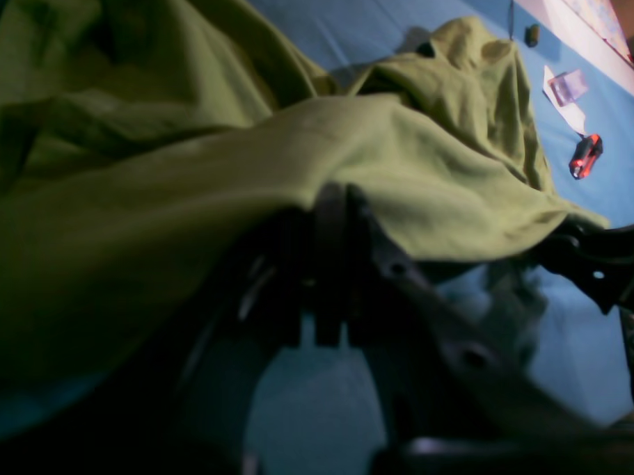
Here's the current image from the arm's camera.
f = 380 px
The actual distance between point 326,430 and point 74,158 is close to 203 mm.
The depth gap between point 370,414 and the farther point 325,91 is 43 mm.
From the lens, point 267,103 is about 262 mm away.
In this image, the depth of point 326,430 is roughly 228 mm.
